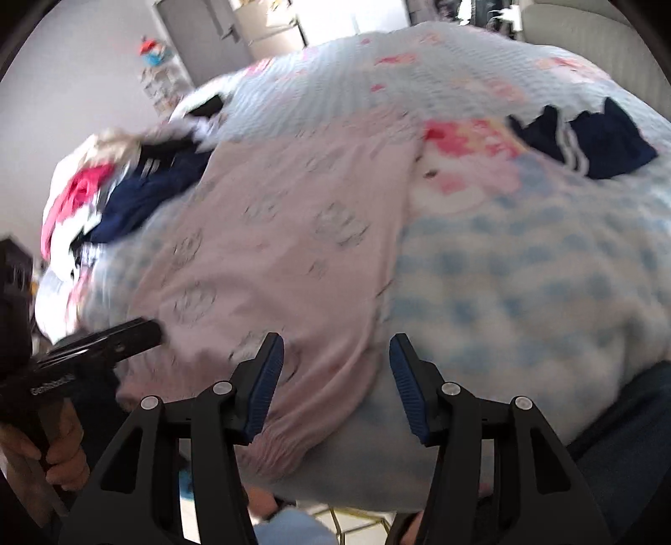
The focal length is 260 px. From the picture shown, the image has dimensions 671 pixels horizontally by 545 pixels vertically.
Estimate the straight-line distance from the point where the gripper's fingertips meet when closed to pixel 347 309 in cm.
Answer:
2.1

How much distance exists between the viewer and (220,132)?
0.478 meters

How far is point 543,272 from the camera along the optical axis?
11.1 centimetres

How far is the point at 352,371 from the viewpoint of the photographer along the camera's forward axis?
12.7 cm

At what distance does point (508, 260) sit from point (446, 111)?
0.279 metres

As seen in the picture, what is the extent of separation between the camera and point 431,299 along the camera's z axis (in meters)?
0.134

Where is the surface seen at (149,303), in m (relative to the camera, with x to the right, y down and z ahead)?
(-0.173, 0.029, 0.197)

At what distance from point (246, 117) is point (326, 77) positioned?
0.831 feet

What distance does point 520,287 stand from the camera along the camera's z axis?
11.5 centimetres

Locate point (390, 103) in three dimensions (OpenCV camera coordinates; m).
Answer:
(0.089, -0.267, 0.336)

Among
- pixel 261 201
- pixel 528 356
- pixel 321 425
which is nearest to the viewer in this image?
pixel 528 356

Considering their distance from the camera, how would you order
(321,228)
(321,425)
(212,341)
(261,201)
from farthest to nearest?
1. (261,201)
2. (321,228)
3. (212,341)
4. (321,425)

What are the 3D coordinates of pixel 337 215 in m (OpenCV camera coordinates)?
(0.002, -0.042, 0.187)

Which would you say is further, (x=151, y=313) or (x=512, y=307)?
(x=151, y=313)

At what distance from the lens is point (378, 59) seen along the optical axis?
576mm

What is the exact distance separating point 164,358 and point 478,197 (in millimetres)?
268

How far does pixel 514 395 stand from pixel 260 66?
1.274m

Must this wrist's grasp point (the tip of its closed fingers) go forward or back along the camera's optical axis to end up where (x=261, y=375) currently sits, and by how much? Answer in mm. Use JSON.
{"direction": "back", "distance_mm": 44}

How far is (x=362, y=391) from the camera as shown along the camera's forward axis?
12.3cm

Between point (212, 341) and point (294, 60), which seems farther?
point (294, 60)

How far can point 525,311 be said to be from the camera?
0.108m

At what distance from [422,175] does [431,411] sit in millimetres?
193

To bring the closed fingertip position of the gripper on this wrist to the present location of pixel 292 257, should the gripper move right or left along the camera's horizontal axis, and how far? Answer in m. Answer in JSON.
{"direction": "left", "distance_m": 0.028}

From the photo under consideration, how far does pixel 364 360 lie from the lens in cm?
13.0

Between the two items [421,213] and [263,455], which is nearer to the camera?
[263,455]

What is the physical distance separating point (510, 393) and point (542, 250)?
86mm

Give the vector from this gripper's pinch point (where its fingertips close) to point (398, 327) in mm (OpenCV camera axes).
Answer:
(33, -7, 3)
